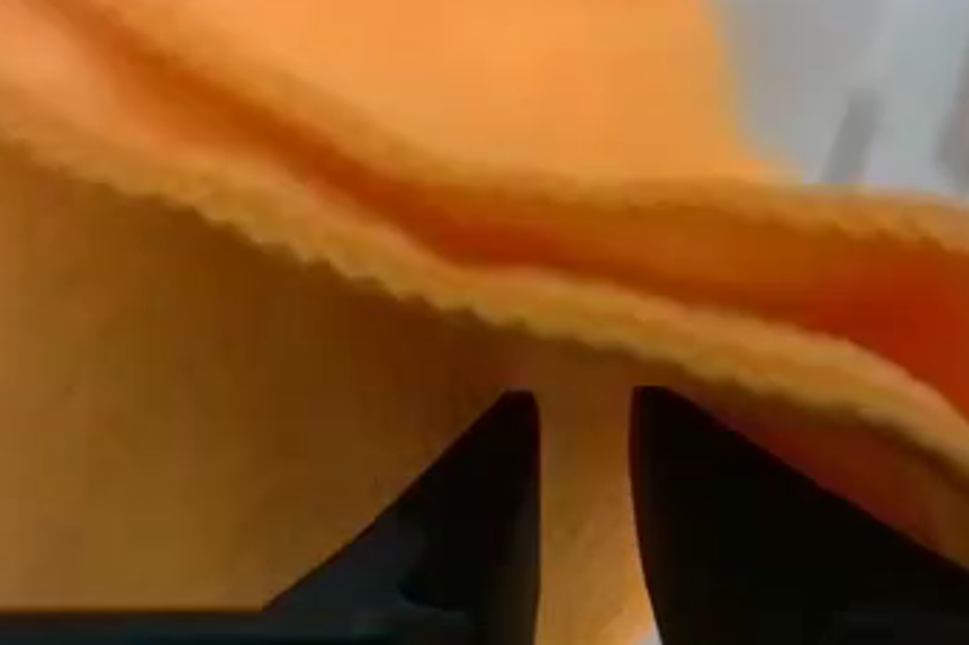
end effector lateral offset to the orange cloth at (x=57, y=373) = 5 cm left
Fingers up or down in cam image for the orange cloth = up
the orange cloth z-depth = 9 cm
